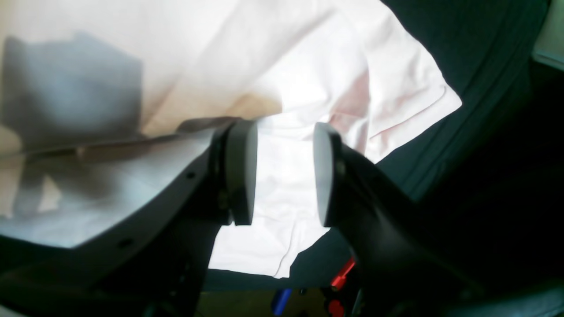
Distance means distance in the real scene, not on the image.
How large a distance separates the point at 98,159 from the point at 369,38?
170 millimetres

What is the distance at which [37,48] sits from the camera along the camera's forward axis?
94 millimetres

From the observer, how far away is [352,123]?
0.149 m

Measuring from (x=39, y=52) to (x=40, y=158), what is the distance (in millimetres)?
50

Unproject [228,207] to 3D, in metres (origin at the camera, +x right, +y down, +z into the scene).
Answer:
(-0.020, 0.019, 0.092)

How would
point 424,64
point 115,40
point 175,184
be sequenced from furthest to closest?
point 424,64 > point 115,40 > point 175,184

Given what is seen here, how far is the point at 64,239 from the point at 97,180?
1.69 inches

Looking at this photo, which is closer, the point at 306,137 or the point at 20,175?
the point at 20,175

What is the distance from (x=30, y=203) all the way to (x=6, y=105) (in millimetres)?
53

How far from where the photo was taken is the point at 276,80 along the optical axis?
13.5 centimetres

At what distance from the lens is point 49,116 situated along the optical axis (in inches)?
4.19

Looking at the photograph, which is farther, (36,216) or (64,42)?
(36,216)

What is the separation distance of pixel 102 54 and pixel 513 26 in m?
0.356

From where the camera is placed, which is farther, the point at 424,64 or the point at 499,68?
the point at 499,68

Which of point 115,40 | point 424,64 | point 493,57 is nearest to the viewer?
point 115,40

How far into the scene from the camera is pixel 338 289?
33.6 centimetres

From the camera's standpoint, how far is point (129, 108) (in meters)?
0.120

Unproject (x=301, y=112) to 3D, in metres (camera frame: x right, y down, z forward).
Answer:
(0.012, -0.029, 0.150)

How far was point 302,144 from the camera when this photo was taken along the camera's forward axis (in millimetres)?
181

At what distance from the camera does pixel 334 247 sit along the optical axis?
29.4 cm

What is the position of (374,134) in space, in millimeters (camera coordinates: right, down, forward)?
(66, -17, 173)

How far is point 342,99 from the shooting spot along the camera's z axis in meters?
0.145
